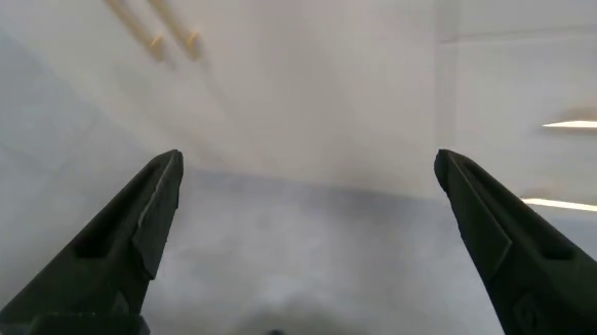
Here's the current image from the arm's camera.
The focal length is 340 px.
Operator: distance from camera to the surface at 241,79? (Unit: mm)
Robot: I'd say 576 mm.
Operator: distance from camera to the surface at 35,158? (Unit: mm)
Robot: I'd say 769 mm.
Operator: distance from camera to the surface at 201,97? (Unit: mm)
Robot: I'd say 664 mm.
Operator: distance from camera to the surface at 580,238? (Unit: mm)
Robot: I'd say 714 mm.
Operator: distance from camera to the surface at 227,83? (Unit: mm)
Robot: I'd say 598 mm.
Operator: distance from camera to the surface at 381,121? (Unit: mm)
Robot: I'd say 552 mm.
